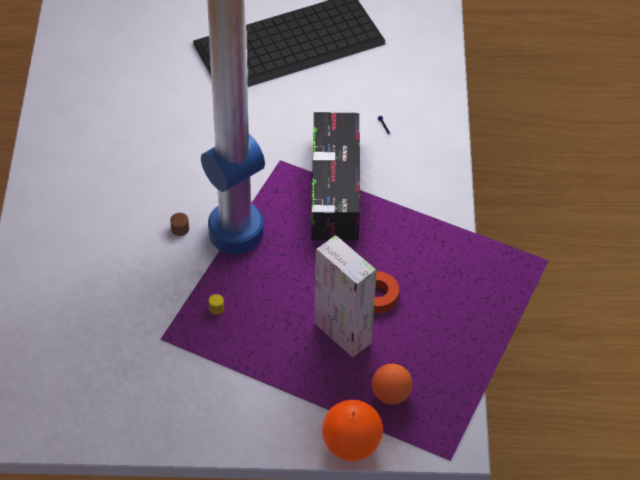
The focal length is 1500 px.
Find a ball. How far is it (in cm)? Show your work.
Location: (392, 384)
Opposite edges: (378, 370), (406, 398)
Span in the image = sqrt((406 - 378)^2 + (398 - 370)^2) = 40 px
Actual span ≈ 5.7 cm
Depth = focal length * actual span / span in the image = 1500 * 5.7 / 40 = 213.8 cm
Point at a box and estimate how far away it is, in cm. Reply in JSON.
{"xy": [344, 295], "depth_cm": 207.7}
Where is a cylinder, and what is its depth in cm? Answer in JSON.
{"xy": [179, 224], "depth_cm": 228.9}
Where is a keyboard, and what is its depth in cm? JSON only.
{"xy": [303, 39], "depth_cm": 255.1}
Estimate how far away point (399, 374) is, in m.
2.086
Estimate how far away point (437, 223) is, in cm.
232.6
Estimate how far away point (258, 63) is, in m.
2.514
